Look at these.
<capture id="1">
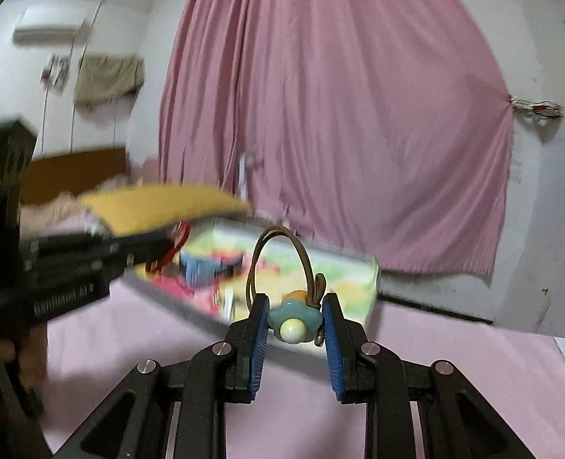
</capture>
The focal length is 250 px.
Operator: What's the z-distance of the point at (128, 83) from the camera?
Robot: 1.94 meters.
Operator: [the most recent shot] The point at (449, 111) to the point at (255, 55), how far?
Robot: 1.23 meters.
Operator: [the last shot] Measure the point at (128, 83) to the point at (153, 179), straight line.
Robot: 1.16 meters.
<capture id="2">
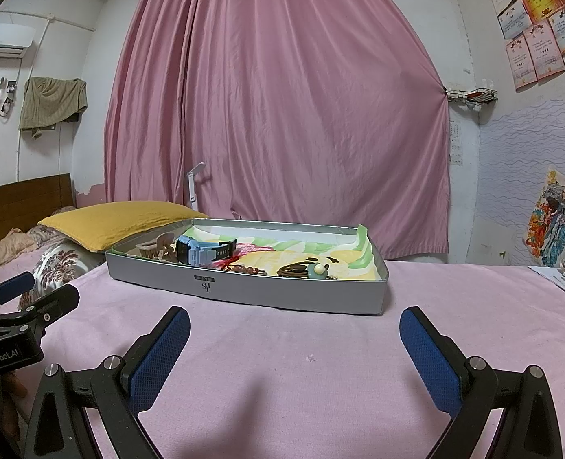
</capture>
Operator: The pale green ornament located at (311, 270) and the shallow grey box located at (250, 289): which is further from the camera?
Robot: The pale green ornament.
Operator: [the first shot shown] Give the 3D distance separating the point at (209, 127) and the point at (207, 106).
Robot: 0.16 meters.
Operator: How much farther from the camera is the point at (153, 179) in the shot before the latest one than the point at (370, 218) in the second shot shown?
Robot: 0.87 meters.
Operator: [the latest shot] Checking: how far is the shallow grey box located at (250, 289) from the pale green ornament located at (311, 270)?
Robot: 0.08 meters.
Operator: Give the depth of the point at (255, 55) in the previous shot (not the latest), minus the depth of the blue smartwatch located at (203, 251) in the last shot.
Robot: 1.05 meters.
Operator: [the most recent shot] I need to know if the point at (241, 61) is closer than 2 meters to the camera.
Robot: Yes.
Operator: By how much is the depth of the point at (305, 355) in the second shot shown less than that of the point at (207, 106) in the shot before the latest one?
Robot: 1.43 meters.
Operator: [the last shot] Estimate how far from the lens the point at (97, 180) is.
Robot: 1.84 meters.
